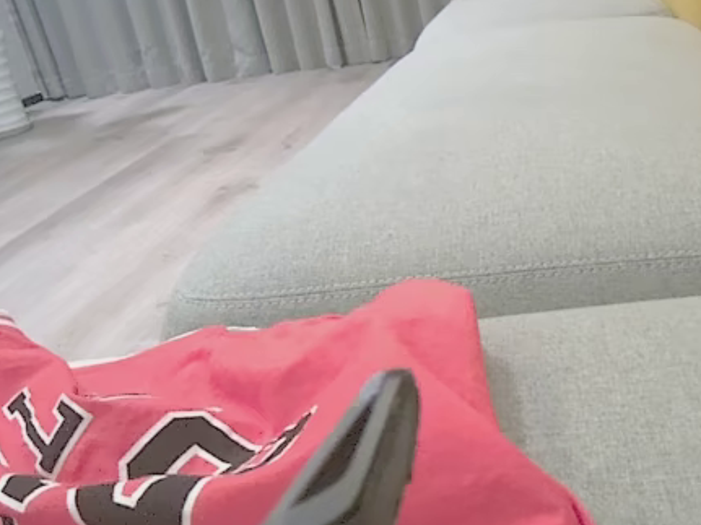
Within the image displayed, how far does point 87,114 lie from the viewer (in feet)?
11.66

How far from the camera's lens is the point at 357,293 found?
1.940ft

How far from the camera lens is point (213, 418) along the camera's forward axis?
32.4 cm

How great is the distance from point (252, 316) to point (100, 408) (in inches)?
11.60

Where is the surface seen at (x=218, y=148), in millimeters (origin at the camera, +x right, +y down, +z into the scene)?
(-373, -335, 2632)

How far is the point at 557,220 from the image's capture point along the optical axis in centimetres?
57.5

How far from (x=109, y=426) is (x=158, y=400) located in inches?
1.12

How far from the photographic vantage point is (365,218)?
2.108 ft

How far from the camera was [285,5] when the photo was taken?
12.144ft

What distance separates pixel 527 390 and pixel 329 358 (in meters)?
0.08

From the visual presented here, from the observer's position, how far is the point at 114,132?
3144mm

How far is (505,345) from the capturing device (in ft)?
1.20

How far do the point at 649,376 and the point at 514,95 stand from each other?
0.63 meters

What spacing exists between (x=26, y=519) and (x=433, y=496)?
0.13 metres

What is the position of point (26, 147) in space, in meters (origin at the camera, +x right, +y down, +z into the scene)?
(-1.069, -0.384, 3.164)

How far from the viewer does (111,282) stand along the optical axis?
1714 millimetres

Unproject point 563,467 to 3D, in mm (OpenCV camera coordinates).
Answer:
(71, 70, 263)
